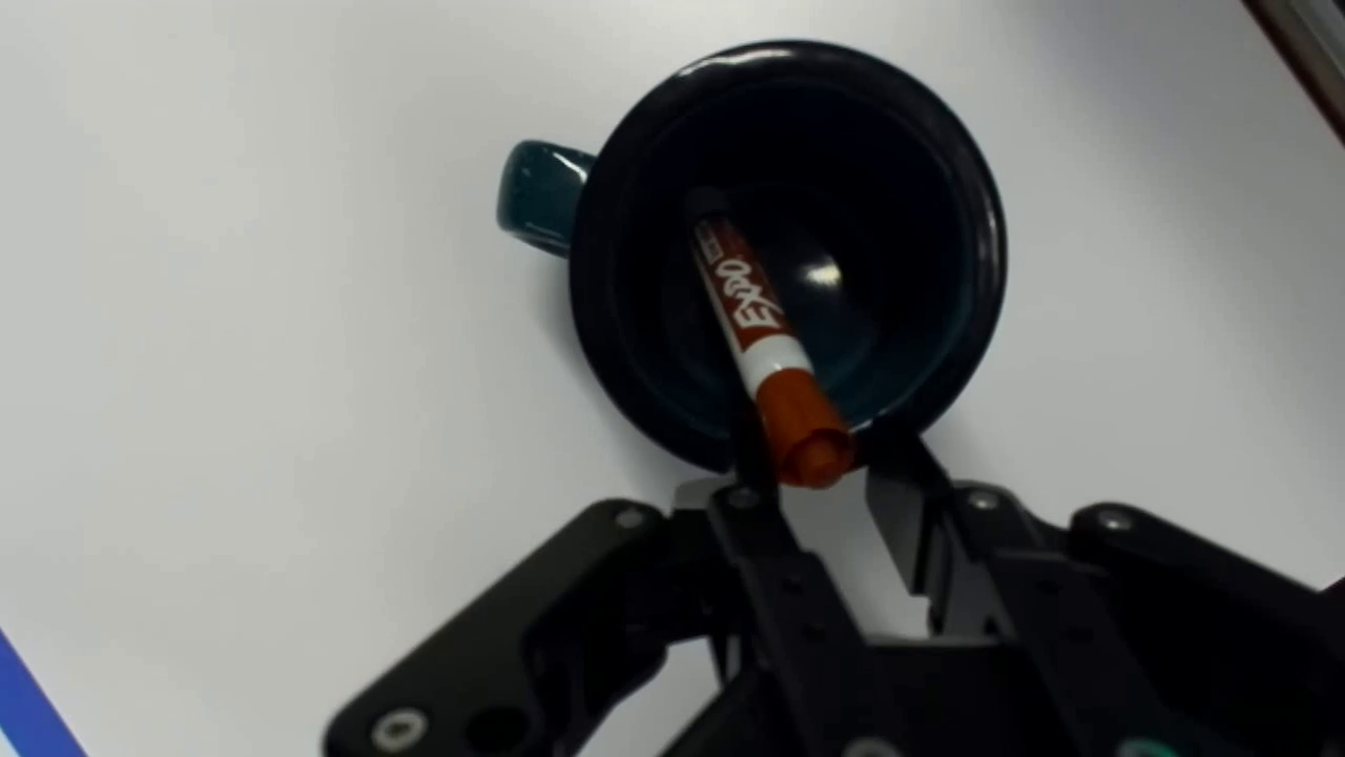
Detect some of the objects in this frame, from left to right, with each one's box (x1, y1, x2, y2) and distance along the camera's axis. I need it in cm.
dark teal mug: [498, 42, 1007, 470]; 22.8 cm
orange expo marker: [686, 189, 854, 489]; 16.2 cm

